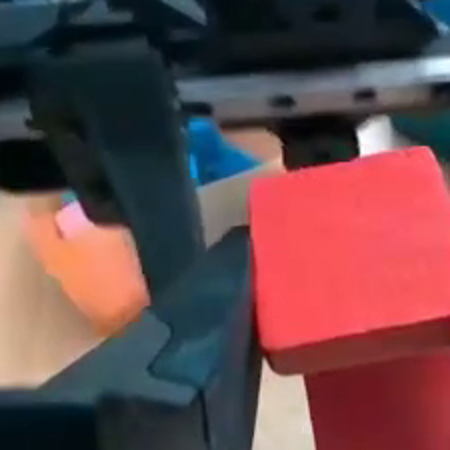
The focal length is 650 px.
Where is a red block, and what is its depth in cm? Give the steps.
Position in the image: (369, 293)
Endpoints: (339, 164), (378, 360)
Apparent size = sqrt((378 - 339)^2 + (360 - 164)^2) = 200 px
Real size ≈ 2.9 cm
Depth = focal length * real size / apparent size = 650 * 2.9 / 200 = 9.4 cm
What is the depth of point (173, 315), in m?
0.072
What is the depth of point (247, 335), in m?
0.081
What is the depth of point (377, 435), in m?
0.104
